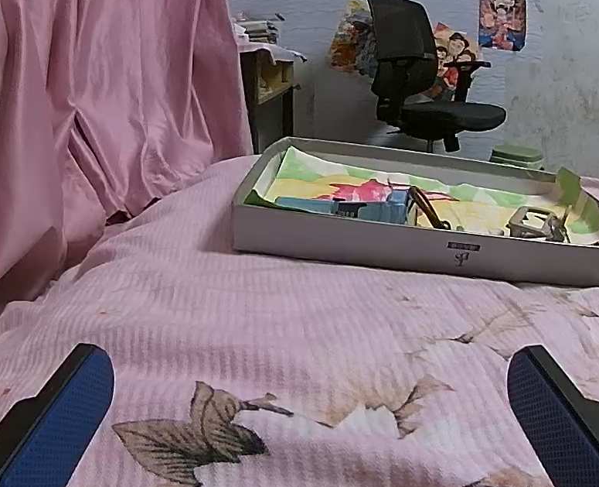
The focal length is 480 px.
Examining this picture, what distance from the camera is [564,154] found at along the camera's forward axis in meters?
2.198

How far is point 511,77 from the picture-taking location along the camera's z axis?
209.8cm

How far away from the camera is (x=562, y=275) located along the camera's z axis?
31.6cm

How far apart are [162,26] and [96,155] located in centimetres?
41.5

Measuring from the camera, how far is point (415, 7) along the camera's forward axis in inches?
78.08

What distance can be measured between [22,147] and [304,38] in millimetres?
1975

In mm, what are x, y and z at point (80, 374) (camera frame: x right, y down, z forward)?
(-49, 30, 97)

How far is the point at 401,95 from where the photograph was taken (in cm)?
180.5

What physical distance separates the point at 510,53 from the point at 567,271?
2155 mm

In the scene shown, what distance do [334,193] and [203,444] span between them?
34.8 cm

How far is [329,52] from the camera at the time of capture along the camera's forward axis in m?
2.142

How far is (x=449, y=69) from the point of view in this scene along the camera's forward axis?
208.3 centimetres

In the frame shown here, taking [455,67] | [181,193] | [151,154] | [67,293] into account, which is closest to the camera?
[67,293]

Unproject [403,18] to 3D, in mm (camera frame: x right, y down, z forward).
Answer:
(453, -983, 1888)

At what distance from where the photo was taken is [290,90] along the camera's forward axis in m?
2.137

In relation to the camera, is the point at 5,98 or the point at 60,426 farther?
the point at 5,98

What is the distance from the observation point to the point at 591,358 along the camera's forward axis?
9.08 inches

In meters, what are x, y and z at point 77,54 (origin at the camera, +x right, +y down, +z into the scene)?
(-0.443, -0.366, 0.817)

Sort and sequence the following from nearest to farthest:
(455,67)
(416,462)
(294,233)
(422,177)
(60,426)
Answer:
1. (60,426)
2. (416,462)
3. (294,233)
4. (422,177)
5. (455,67)

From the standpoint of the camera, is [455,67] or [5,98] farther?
[455,67]

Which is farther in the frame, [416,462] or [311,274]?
[311,274]

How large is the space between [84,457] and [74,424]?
0.222 ft

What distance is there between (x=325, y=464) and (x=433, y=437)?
0.039 metres
